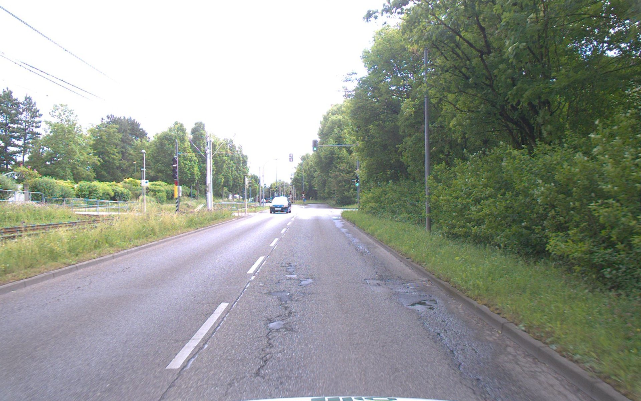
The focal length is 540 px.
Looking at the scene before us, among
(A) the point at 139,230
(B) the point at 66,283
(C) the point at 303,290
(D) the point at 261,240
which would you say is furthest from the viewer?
(D) the point at 261,240

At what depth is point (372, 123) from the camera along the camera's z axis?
29.8 meters

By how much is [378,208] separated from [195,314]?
24571 millimetres

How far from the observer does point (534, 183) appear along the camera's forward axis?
9209 millimetres

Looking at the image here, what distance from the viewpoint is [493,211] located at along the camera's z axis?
10.8m

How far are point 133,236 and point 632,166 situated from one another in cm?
1366

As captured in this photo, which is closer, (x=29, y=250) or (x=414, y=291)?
(x=414, y=291)

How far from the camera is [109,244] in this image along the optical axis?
14469 millimetres

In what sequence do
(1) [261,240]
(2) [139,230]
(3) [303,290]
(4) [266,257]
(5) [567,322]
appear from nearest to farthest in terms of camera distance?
(5) [567,322] → (3) [303,290] → (4) [266,257] → (2) [139,230] → (1) [261,240]

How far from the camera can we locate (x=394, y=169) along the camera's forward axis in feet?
139

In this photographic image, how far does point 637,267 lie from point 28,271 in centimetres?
1022

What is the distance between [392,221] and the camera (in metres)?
21.9

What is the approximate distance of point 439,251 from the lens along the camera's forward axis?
12.4 metres

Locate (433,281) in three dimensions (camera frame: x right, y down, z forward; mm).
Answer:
(1999, 1488, 10026)

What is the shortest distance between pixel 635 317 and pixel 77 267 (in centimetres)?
993

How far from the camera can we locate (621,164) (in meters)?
7.34

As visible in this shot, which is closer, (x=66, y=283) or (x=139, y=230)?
(x=66, y=283)

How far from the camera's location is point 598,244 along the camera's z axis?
827 cm

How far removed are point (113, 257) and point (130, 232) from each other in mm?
3553

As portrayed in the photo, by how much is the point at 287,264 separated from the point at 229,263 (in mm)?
1359

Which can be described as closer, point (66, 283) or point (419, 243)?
point (66, 283)

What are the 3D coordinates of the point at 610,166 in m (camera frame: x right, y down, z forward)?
(3.77, -0.38, 7.14)

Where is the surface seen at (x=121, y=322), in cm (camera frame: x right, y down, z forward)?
(-254, 148, 671)
